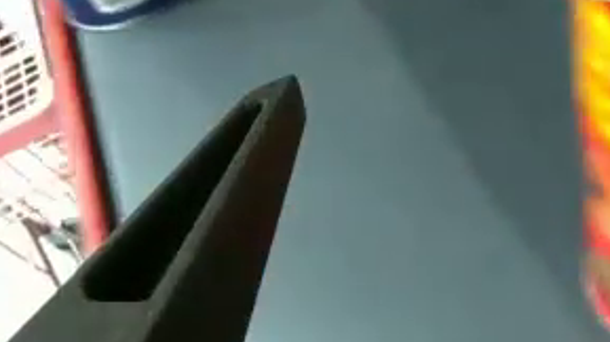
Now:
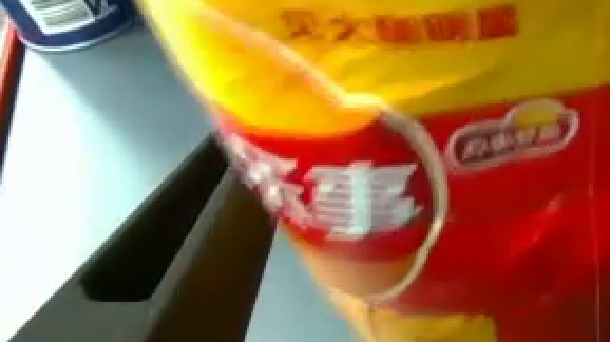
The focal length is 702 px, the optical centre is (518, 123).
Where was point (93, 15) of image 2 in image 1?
out of view
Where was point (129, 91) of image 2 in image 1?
[199, 56]
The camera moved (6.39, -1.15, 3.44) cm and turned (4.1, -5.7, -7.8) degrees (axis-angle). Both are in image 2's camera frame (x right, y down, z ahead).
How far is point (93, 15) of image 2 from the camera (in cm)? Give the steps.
In image 1: out of view, so can't triangulate
Estimated depth ≈ 34.6 cm
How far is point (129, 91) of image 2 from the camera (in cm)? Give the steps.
In image 1: (199, 56)
Lens distortion: small
With the camera's turn undone = (199, 56) rotated by (-4.1, 5.7, 7.8) degrees = (289, 72)
Shift in x = 289 − 129 = 160 px
Pixels from centre = 289 − 518 = -229 px
Depth = (focal length × move right − pixels from centre × move ahead) / shift = (702 × 6.39 − (-229) × 3.44) / 160 = (4485.78 − (-787.76)) / 160 = 5273.54 / 160 = 33.0 cm
